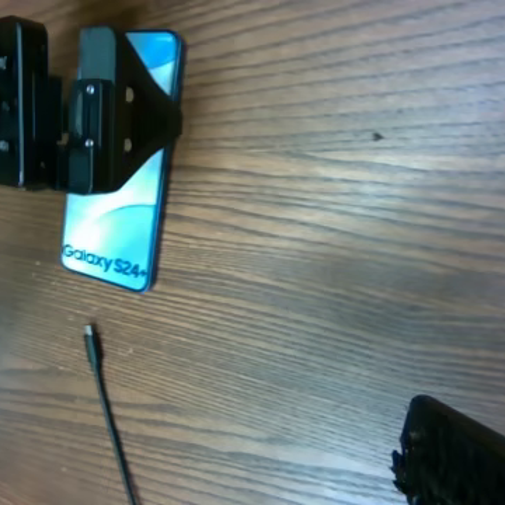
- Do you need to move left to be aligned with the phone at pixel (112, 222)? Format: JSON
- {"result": true}
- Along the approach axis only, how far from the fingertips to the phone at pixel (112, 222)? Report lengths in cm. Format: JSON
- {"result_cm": 20.1}
